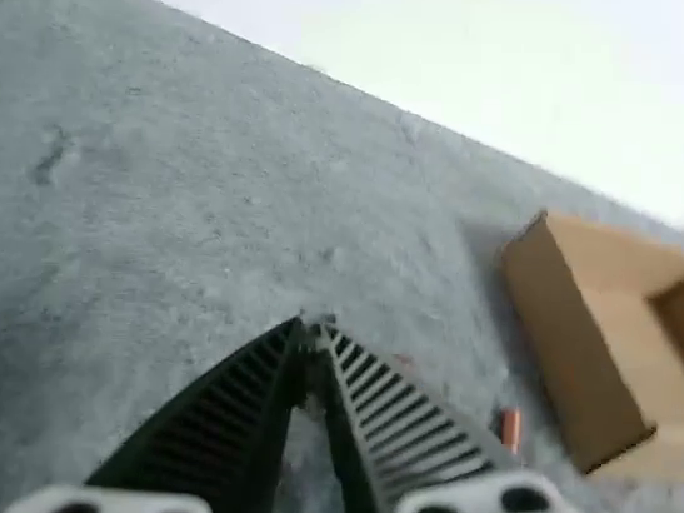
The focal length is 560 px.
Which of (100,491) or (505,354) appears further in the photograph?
(505,354)

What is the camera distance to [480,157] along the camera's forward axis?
0.471 metres

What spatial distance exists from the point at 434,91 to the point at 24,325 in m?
0.353

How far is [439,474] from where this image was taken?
8.4 centimetres

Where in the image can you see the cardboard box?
(592, 344)

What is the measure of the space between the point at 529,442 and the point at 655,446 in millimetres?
55

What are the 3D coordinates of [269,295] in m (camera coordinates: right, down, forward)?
(-0.036, 0.019, 0.277)

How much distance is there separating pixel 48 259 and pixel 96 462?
9.1 cm

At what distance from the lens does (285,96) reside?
40.8 cm

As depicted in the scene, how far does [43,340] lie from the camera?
0.217 m

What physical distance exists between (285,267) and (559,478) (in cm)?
16.9

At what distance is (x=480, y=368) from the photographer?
0.993 ft

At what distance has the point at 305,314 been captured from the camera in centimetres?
27.8

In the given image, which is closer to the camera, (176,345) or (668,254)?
(176,345)

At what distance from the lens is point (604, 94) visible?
1.511 ft

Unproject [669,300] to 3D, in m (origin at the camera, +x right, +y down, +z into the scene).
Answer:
(0.244, 0.033, 0.423)

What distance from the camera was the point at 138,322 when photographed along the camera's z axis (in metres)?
0.238

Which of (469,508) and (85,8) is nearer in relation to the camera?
(469,508)
